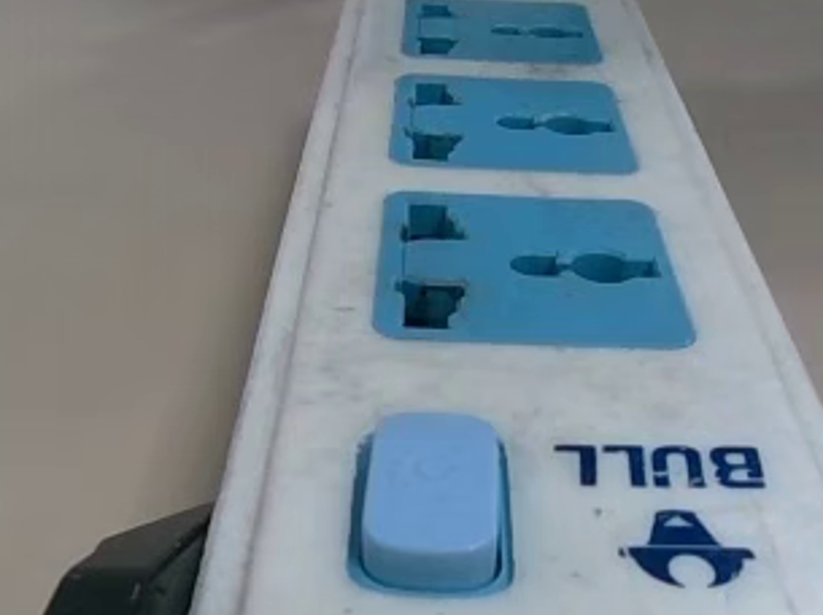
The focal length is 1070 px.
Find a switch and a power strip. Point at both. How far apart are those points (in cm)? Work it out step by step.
Switch: at (435, 462), depth: about 8.5 cm
Power strip: at (549, 610), depth: about 7.9 cm
Difference across the image: about 1.4 cm
Depth difference = 8.5 - 7.9 = 0.6 cm
Distance = sqrt(difference across the image^2 + depth difference^2) = sqrt(1.4^2 + 0.6^2) = 1.5 cm
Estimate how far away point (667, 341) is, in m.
0.106
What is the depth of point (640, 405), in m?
0.097
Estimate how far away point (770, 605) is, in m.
0.080
